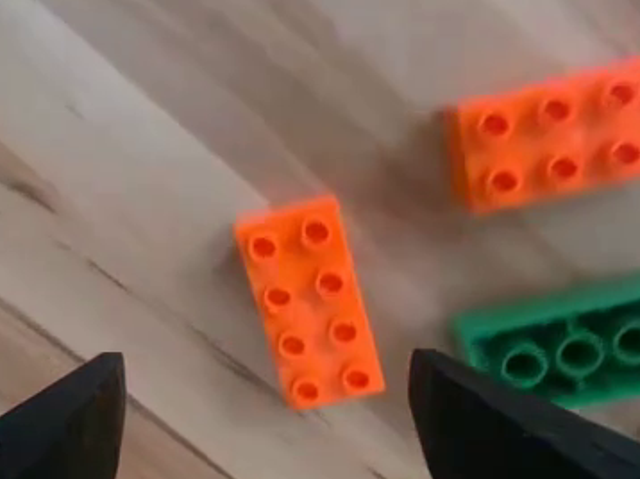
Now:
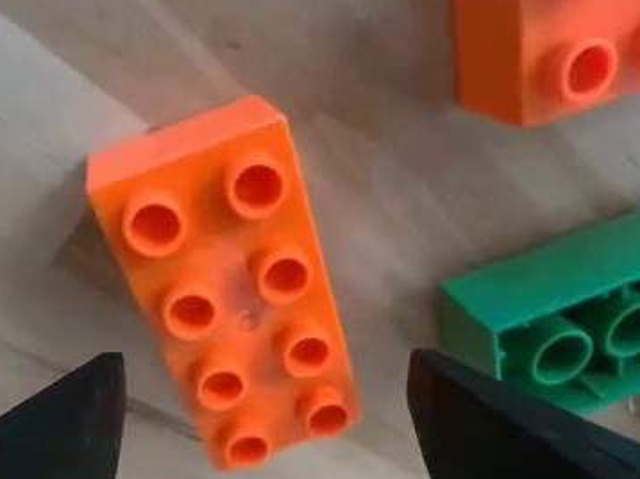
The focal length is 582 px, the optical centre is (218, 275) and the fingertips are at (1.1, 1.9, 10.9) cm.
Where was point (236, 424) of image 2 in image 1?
[300, 372]
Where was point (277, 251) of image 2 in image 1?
[326, 267]
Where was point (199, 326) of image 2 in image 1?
[281, 305]
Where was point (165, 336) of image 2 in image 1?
[264, 310]
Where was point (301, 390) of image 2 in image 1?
[340, 358]
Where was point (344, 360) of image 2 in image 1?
[369, 345]
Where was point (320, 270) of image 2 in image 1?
[353, 284]
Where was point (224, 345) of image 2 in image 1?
[295, 320]
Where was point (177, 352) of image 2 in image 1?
[270, 321]
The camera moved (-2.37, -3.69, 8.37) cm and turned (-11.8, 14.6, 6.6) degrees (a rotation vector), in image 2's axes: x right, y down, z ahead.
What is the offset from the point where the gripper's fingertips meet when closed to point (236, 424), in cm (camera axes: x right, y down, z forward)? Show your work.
Same point in image 1: (300, 372)
Lens distortion: small
Without the rotation = (300, 372) rotated by (11.8, -14.6, -6.6) degrees = (154, 249)
Shift in y = 249 - 424 = -175 px
Pixels from centre = 249 - 275 = -26 px
Depth = (focal length * move down - pixels from centre * move ahead) / shift = (582 * (-3.69) - (-26) * 8.37) / (-175) = (-2147.58 - (-217.62)) / (-175) = -1929.96 / (-175) = 11.0 cm
Right of the camera = (x - centre x) * depth / focal length = (236 - 218) * 11.0 / 582 = 0.3 cm
Down from the camera = (y - centre y) * depth / focal length = (424 - 275) * 11.0 / 582 = 2.8 cm
From the fingertips = (right, down, depth) - fingertips = (0.3, 2.8, 11.0) - (1.1, 1.9, 10.9) = (-0.8, 0.9, 0.1) cm
Between the fingers? yes
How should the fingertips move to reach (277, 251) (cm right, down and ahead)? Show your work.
Same point in image 1: (326, 267)
Lens distortion: small
Without the rotation = (326, 267) rotated by (11.8, -14.6, -6.6) degrees = (168, 142)
Shift in x = 168 - 277 = -109 px
Pixels from centre = 168 - 218 = -50 px
Depth = (focal length * move right - pixels from centre * move ahead) / shift = (582 * (-2.37) - (-50) * 8.37) / (-109) = (-1379.34 - (-418.5)) / (-109) = -960.84 / (-109) = 8.8 cm
Right of the camera = (x - centre x) * depth / focal length = (277 - 218) * 8.8 / 582 = 0.9 cm
Down from the camera = (y - centre y) * depth / focal length = (251 - 275) * 8.8 / 582 = -0.4 cm
From the fingertips = (right, down, depth) - fingertips = (0.9, -0.4, 8.8) - (1.1, 1.9, 10.9) = (-0.2, -2.3, -2.1) cm
Between the fingers? no
